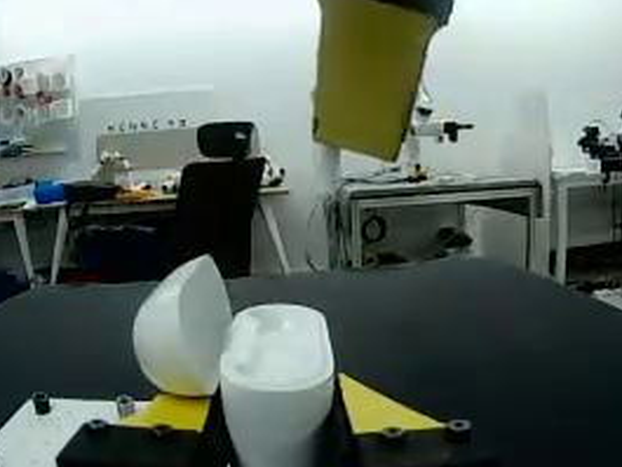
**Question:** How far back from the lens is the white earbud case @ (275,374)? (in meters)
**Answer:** 0.103 m

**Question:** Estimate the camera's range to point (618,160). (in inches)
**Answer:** 100.6 in

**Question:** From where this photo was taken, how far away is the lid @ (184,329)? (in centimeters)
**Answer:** 10.7 cm

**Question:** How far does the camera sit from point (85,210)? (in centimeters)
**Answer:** 243.6 cm

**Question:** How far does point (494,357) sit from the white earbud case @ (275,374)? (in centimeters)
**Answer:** 30.7 cm

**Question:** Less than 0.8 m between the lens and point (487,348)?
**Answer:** yes

